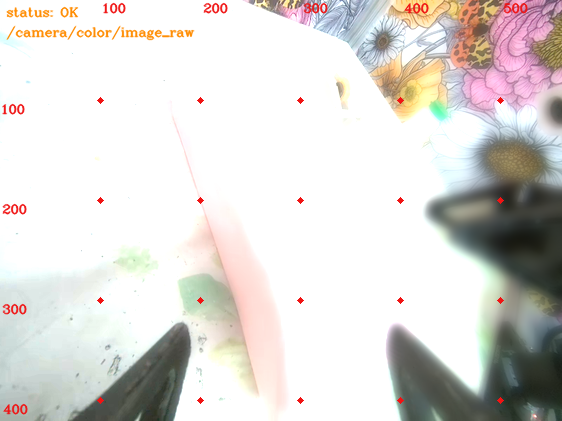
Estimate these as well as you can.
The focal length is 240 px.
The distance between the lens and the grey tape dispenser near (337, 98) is 15.1 inches.
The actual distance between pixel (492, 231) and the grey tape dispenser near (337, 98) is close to 11.6 inches.
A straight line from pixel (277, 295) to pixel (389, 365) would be 2.6 inches long.
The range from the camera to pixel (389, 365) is 3.8 inches.
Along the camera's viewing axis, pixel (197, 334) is 7.1 inches out.
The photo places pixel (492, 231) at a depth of 6.3 inches.
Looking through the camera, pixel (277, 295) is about 5.6 inches away.
